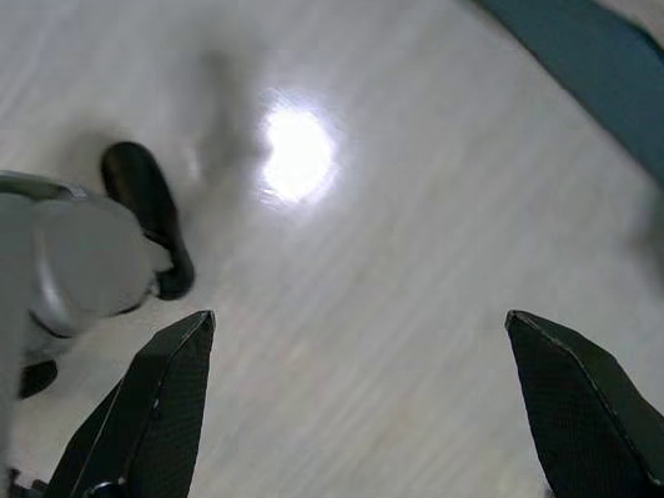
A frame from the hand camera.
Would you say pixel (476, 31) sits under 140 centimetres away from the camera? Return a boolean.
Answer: true
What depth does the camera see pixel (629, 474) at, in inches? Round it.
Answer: approximately 3 inches
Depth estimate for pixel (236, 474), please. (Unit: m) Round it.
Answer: approximately 0.67 metres
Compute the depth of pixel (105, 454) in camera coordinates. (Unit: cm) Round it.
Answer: approximately 7 centimetres
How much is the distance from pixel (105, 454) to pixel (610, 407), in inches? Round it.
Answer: approximately 3 inches
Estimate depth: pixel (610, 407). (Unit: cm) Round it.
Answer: approximately 7 centimetres
